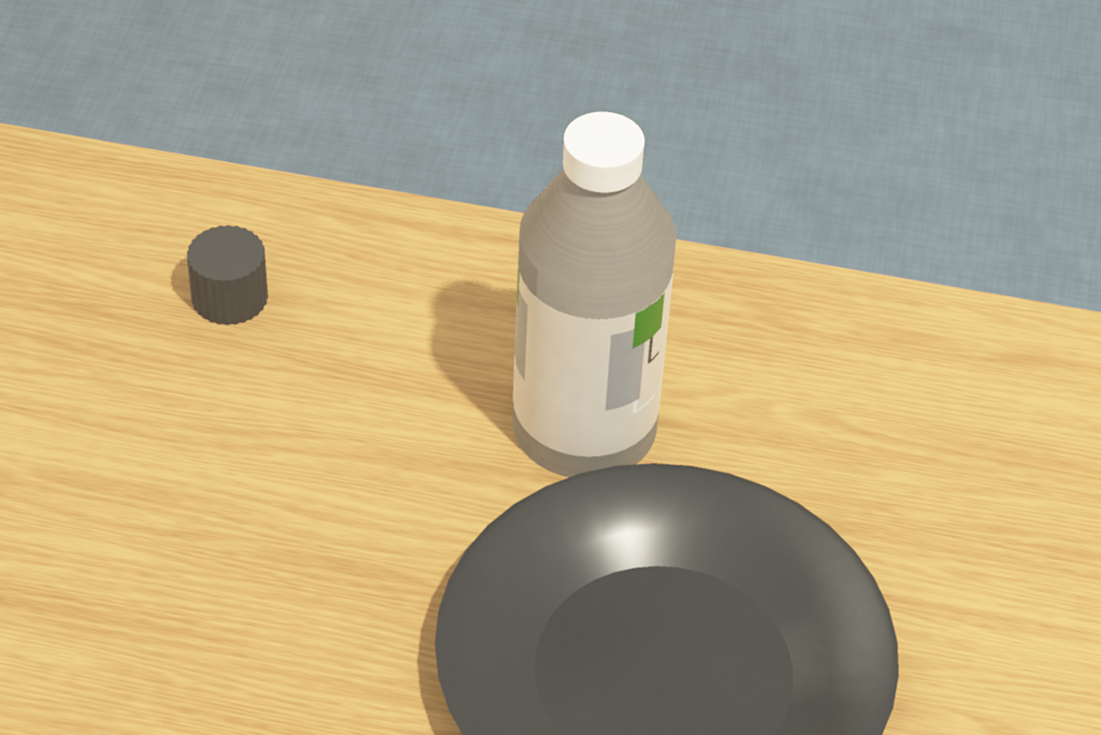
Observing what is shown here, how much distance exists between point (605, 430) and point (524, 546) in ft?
0.198

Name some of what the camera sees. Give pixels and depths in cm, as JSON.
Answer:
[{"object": "bottle", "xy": [593, 305], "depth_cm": 96.9}]

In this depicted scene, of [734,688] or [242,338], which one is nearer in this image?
[734,688]

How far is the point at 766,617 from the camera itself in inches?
39.35

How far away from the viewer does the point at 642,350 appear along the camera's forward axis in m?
0.999

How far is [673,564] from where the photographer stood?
1015 mm

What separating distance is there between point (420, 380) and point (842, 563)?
0.203 metres

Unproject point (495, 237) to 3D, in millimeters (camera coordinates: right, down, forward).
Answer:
(-25, -58, 1140)

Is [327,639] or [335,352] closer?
[327,639]

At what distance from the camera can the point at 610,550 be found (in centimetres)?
101.4

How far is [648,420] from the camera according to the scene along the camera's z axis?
3.411 feet

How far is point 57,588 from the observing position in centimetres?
100.2

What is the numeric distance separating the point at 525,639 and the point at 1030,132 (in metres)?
1.552

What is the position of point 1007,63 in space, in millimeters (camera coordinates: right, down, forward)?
(452, -300, 2493)

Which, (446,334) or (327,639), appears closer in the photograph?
(327,639)

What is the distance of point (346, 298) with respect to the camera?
111.2cm

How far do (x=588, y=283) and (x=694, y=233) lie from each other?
136.7 cm

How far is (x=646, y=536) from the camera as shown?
1.018 meters
